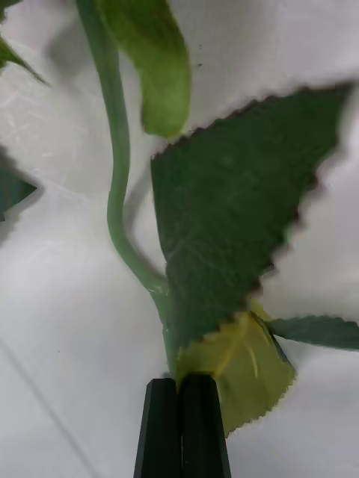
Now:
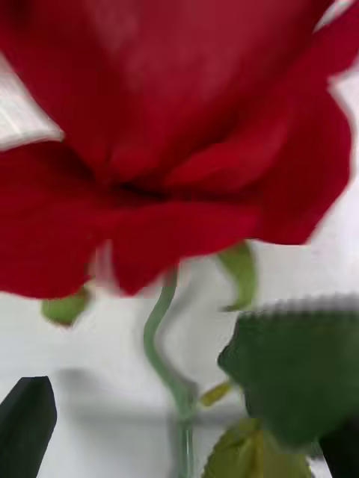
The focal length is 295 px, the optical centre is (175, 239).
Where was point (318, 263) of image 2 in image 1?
out of view
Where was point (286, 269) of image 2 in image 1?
out of view
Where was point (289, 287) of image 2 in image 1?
out of view
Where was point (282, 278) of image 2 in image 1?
out of view
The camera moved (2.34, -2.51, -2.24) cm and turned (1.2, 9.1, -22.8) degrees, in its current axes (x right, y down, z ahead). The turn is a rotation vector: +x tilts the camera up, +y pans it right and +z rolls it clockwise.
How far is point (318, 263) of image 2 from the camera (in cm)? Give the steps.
In image 1: out of view, so can't triangulate
Estimated depth ~ 9.8 cm
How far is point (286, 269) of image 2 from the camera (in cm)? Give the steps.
In image 1: out of view, so can't triangulate
Estimated depth ~ 9.9 cm
